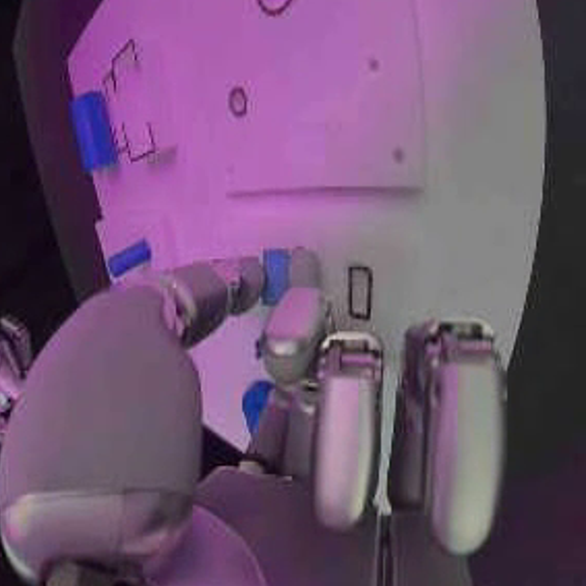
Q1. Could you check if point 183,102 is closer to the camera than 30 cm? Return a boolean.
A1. true

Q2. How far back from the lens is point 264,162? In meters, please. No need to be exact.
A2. 0.14 m, roughly.

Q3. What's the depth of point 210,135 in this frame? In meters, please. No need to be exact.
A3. 0.16 m from the camera.

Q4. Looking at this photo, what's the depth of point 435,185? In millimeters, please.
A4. I'd estimate 111 mm.

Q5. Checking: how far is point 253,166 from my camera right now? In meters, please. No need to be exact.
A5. 0.14 m from the camera.

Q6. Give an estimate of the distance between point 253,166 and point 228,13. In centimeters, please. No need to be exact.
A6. I get 7 cm.

